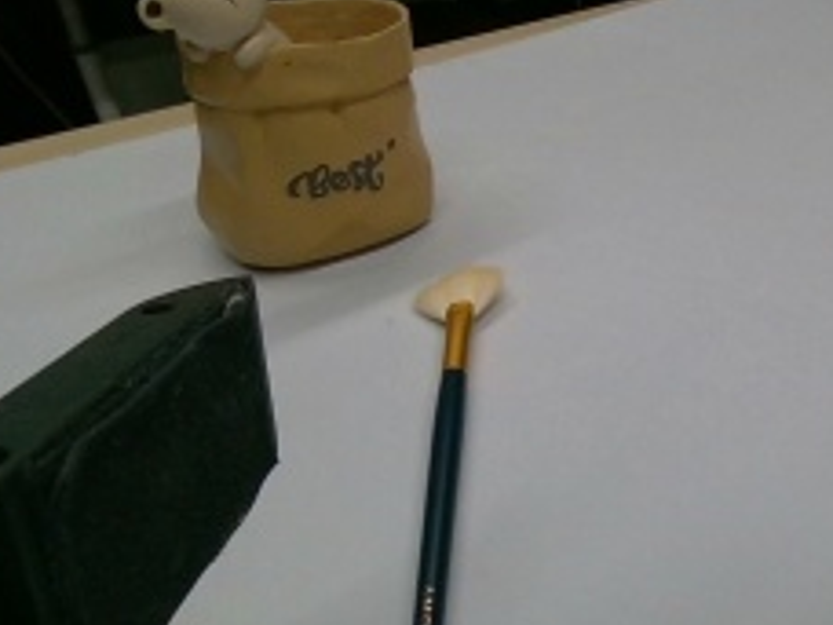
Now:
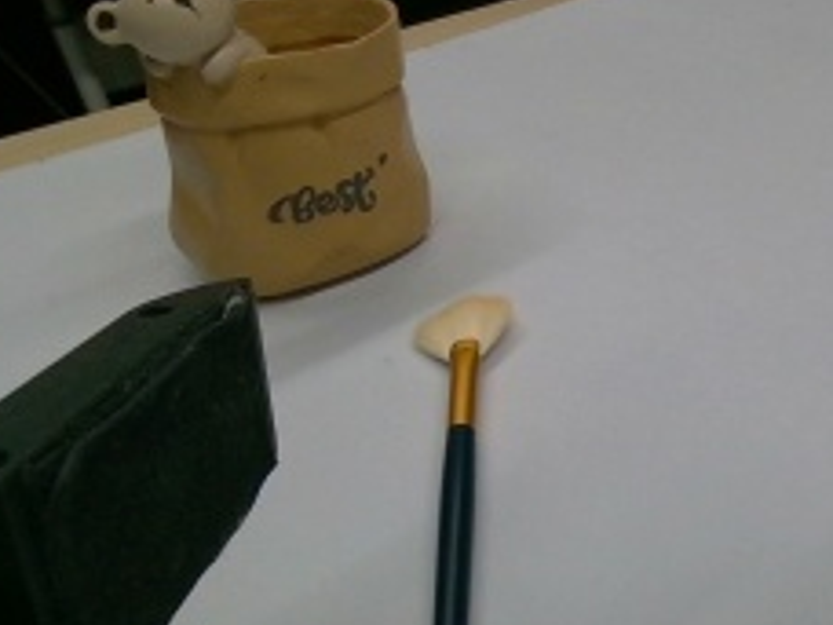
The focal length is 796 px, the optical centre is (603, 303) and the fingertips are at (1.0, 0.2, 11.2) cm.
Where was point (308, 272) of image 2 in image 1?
[320, 244]
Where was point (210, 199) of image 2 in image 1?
[235, 172]
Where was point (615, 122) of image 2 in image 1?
[609, 129]
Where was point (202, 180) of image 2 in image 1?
[229, 155]
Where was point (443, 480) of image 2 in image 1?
[434, 424]
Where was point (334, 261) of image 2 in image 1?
[344, 235]
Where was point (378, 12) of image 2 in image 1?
[391, 15]
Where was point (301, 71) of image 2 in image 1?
[322, 59]
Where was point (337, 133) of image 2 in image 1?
[353, 117]
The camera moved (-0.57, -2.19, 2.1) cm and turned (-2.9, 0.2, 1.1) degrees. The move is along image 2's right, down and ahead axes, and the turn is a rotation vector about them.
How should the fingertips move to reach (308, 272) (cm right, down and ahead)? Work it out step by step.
Match in image 1: (320, 244)
Lens distortion: small
Without the rotation = (320, 244) rotated by (2.9, -0.2, -1.1) degrees = (314, 209)
Parallax in y = 209 - 272 = -63 px
Pixels from centre = 209 - 303 = -94 px
Depth = (focal length * move down - pixels from centre * move ahead) / parallax = (796 * (-2.19) - (-94) * 2.1) / (-63) = (-1743.24 - (-197.4)) / (-63) = -1545.84 / (-63) = 24.5 cm
Right of the camera = (x - centre x) * depth / focal length = (308 - 603) * 24.5 / 796 = -9.1 cm
Down from the camera = (y - centre y) * depth / focal length = (272 - 303) * 24.5 / 796 = -1.0 cm
Offset = (right, down, depth) - fingertips = (-9.1, -1.0, 24.5) - (1.0, 0.2, 11.2) = (-10.1, -1.2, 13.3) cm
Between the fingers? no
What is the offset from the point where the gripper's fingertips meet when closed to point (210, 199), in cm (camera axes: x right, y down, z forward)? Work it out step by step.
Match in image 1: (235, 172)
Lens distortion: small
Without the rotation = (235, 172) rotated by (2.9, -0.2, -1.1) degrees = (225, 137)
Parallax in y = 137 - 199 = -62 px
Pixels from centre = 137 - 303 = -166 px
Depth = (focal length * move down - pixels from centre * move ahead) / parallax = (796 * (-2.19) - (-166) * 2.1) / (-62) = (-1743.24 - (-348.6)) / (-62) = -1394.64 / (-62) = 22.5 cm
Right of the camera = (x - centre x) * depth / focal length = (210 - 603) * 22.5 / 796 = -11.1 cm
Down from the camera = (y - centre y) * depth / focal length = (199 - 303) * 22.5 / 796 = -2.9 cm
Offset = (right, down, depth) - fingertips = (-11.1, -2.9, 22.5) - (1.0, 0.2, 11.2) = (-12.1, -3.1, 11.3) cm
Between the fingers? no
